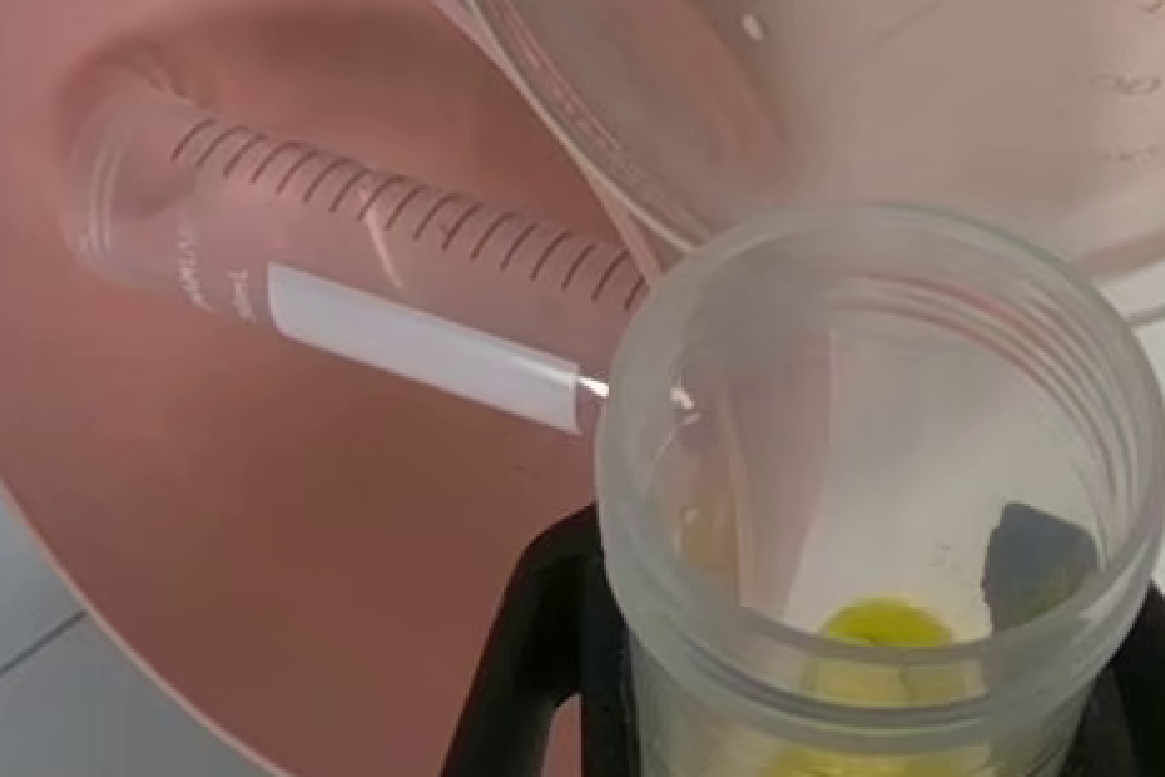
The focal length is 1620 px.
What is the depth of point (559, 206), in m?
0.251
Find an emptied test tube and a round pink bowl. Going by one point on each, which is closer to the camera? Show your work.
Emptied test tube: pixel (402, 271), depth ≈ 23.5 cm
Round pink bowl: pixel (279, 510), depth ≈ 28.9 cm
Comparison: 23.5 < 28.9
Closer to the camera: emptied test tube
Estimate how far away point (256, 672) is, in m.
0.278
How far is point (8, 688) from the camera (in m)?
0.423
